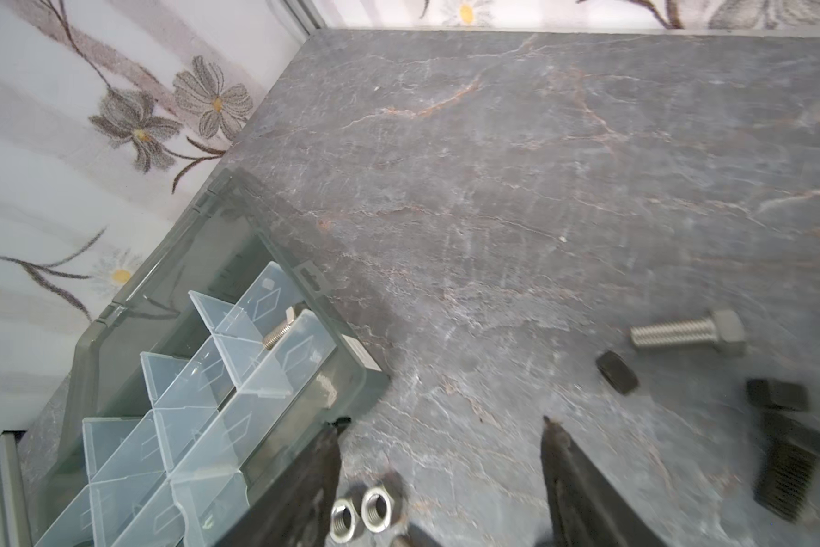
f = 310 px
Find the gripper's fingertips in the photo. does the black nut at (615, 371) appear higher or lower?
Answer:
higher
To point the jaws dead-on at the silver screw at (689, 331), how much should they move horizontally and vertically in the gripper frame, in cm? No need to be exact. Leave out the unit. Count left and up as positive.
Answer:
[-15, -3]
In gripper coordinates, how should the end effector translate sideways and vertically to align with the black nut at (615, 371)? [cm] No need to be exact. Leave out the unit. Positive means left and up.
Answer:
[-10, -4]
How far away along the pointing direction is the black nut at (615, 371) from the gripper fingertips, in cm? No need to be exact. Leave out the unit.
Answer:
7
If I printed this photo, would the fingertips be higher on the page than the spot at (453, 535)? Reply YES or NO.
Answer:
YES
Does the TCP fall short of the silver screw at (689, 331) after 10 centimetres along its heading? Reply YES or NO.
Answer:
NO
